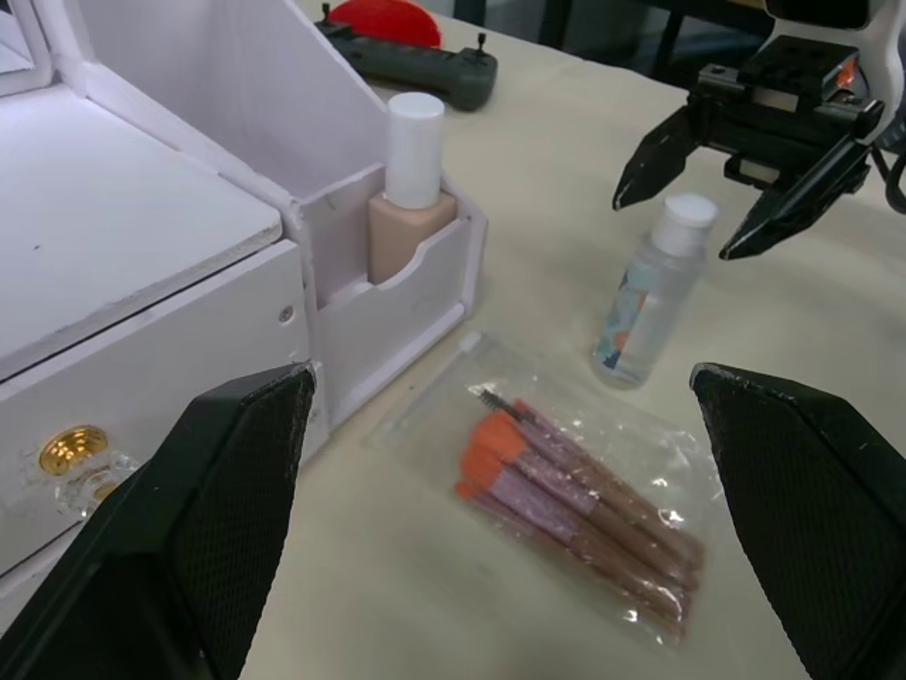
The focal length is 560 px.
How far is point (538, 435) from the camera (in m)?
0.259
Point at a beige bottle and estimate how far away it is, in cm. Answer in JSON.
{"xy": [414, 208], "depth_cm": 25.4}
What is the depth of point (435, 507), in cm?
23.1
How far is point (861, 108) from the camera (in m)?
0.229
